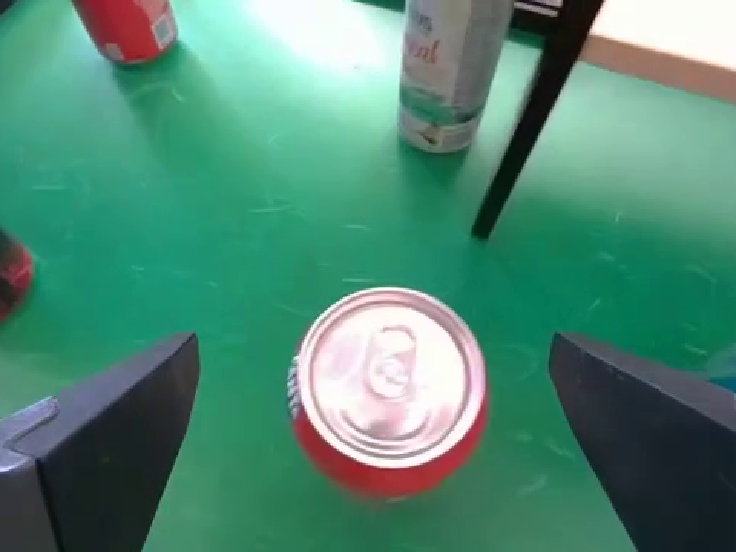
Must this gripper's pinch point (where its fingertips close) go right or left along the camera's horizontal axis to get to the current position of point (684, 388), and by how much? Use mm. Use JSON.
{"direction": "right", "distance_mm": 44}

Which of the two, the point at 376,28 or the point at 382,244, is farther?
the point at 376,28

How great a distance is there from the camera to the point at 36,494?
2.17 inches

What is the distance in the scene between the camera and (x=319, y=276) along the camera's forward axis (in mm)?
305

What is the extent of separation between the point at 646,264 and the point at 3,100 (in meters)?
0.48

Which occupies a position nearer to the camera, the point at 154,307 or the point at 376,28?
the point at 154,307

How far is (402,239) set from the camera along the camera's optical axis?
0.32m

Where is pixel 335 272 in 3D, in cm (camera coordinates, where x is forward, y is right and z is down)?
(30.6, -2.1, -0.2)

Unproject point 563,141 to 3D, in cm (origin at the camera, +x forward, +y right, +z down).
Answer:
(35.7, 13.7, -9.4)

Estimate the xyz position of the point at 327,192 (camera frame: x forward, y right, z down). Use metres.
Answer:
(0.335, -0.028, -0.056)

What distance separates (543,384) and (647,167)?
6.99 inches

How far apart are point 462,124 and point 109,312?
245mm

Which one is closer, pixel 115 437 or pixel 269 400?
pixel 115 437

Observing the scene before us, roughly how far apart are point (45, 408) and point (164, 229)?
0.892 feet

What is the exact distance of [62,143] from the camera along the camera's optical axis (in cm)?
35.4

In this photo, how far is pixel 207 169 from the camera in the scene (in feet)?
1.13

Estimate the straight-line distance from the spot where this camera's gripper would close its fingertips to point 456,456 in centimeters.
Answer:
5.4

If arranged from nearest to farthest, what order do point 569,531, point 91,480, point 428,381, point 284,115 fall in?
point 91,480 → point 428,381 → point 569,531 → point 284,115

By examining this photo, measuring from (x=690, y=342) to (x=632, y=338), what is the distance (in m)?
0.03

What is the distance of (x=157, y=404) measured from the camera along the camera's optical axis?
8.4cm

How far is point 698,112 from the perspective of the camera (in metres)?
0.37

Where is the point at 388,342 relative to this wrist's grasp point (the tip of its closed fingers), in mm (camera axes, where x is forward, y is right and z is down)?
(45, 2, 2)

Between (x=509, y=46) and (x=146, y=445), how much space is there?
16.23 inches

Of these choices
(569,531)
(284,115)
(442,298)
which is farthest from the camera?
(284,115)

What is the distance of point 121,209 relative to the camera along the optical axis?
0.33 m

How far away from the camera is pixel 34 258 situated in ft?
1.01

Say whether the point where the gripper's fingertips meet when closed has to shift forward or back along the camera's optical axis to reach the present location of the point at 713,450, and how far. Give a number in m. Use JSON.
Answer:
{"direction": "back", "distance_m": 0.039}
